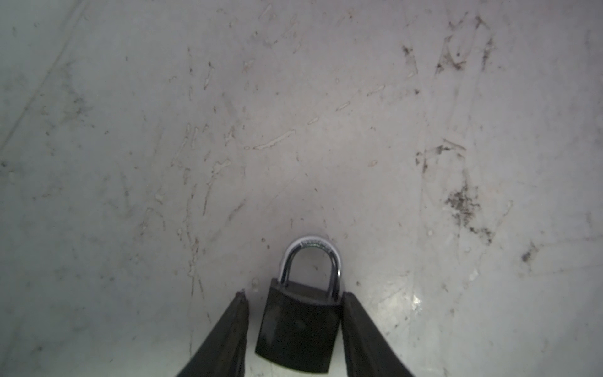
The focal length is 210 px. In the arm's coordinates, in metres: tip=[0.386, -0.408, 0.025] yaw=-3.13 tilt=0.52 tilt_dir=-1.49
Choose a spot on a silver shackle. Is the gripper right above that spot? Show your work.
Silver shackle: pixel (311, 241)
Spot straight below the gripper: (294, 308)
Offset right in the image ≈ 0.008 m
Offset up in the image ≈ 0.027 m
Image right, in the arm's axes = (cos(yaw), sin(yaw)) = (cos(-3.13), sin(-3.13)) = (-1.000, -0.012)
Image up, in the arm's axes = (-sin(yaw), cos(yaw)) = (0.012, -1.000)
Move = offset right × image right + offset up × image up = 0.008 × (-1.000, -0.012) + 0.027 × (0.012, -1.000) = (-0.008, -0.027) m
Goal = tip + move = (0.386, -0.408) + (-0.008, -0.027) = (0.378, -0.435) m
Distance to move = √((-0.008)² + (-0.027)²) = 0.028 m
Lined up (within 0.02 m)? 0.028 ≥ 0.02, so no
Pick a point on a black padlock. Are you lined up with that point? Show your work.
Black padlock: pixel (302, 312)
Spot straight below the gripper: (294, 308)
Offset right in the image ≈ 0.004 m
Offset up in the image ≈ 0.003 m
Image right, in the arm's axes = (cos(yaw), sin(yaw)) = (cos(-3.13), sin(-3.13)) = (-1.000, -0.012)
Image up, in the arm's axes = (-sin(yaw), cos(yaw)) = (0.012, -1.000)
Move = offset right × image right + offset up × image up = 0.004 × (-1.000, -0.012) + 0.003 × (0.012, -1.000) = (-0.004, -0.003) m
Goal = tip + move = (0.386, -0.408) + (-0.004, -0.003) = (0.382, -0.411) m
Distance to move = √((-0.004)² + (-0.003)²) = 0.005 m
Lined up (within 0.02 m)? 0.005 < 0.02, so yes
